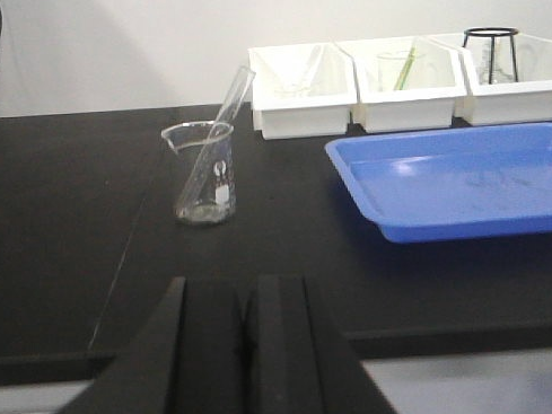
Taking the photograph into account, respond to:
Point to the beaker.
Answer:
(201, 176)

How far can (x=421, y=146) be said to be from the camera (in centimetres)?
74.2

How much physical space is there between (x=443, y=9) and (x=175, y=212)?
2.371ft

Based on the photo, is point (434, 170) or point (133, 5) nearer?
point (434, 170)

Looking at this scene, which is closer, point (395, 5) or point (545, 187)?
point (545, 187)

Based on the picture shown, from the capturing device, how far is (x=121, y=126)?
97.3 cm

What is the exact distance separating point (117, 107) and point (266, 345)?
1075 mm

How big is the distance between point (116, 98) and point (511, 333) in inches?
34.41

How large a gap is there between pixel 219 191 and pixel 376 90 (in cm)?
45.3

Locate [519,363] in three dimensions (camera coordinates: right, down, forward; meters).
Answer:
(0.185, 0.119, 0.449)

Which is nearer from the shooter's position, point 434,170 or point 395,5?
point 434,170

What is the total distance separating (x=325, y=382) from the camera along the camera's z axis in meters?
0.084

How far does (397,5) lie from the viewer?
41.30 inches

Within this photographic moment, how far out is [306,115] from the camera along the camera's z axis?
2.781 feet

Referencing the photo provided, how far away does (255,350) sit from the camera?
9.3cm

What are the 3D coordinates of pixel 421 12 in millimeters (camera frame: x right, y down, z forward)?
(275, -368, 1058)

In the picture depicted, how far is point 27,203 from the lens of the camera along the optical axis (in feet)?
2.239

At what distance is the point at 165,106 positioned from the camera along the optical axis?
1099 mm
